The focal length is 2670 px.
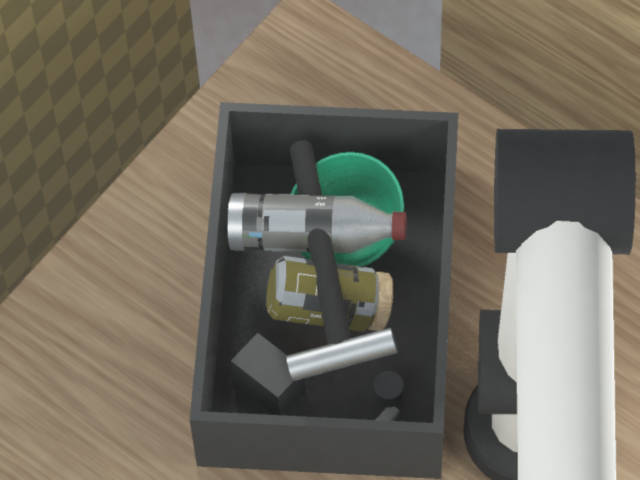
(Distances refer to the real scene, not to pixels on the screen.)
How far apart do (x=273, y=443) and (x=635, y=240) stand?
48.6 cm

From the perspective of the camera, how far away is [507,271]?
2441 mm

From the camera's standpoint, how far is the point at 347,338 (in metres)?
2.727

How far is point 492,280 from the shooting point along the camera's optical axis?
115.67 inches

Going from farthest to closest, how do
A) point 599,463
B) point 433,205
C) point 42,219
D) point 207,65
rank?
point 207,65 → point 42,219 → point 433,205 → point 599,463

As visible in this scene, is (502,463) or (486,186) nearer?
(502,463)

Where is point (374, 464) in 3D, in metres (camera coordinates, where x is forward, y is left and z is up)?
(2.806, -0.057, -0.236)

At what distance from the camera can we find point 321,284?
277.5 cm

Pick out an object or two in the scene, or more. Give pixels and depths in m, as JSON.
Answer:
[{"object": "hammer", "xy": [330, 293], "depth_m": 2.763}, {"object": "block", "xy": [266, 376], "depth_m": 2.823}]

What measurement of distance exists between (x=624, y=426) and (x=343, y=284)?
13.49 inches

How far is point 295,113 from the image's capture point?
114.35 inches

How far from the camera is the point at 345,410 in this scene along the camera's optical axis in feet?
9.400

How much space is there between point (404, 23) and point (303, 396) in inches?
56.84

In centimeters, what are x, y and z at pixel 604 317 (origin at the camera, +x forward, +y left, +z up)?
(221.5, -23.6, -6.4)

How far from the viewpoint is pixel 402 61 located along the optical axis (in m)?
3.073

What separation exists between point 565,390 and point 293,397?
703 mm

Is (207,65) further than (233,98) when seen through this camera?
Yes

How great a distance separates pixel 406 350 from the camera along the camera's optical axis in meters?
2.897
